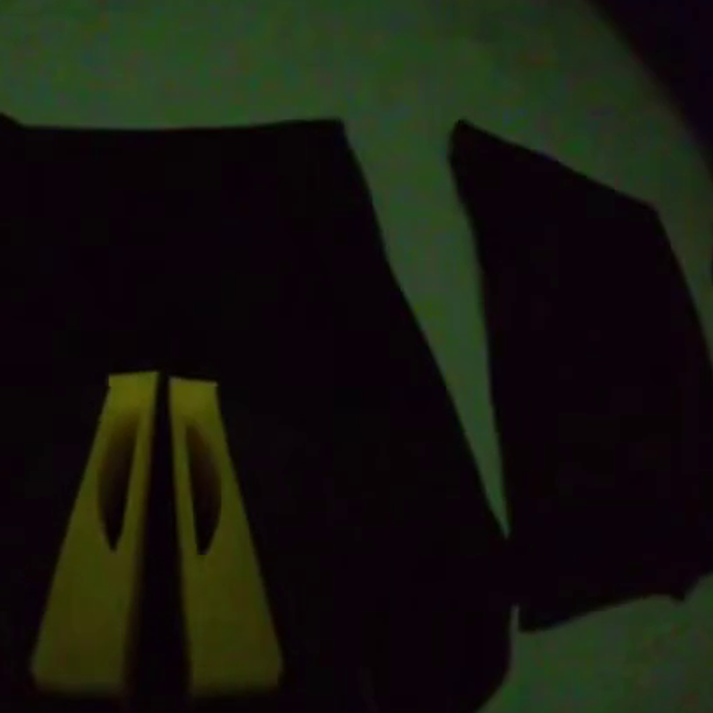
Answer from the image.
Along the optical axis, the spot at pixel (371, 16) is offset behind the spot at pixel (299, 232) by 7 in.
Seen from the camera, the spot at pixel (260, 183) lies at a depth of 15 in.
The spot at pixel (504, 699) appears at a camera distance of 13 in.
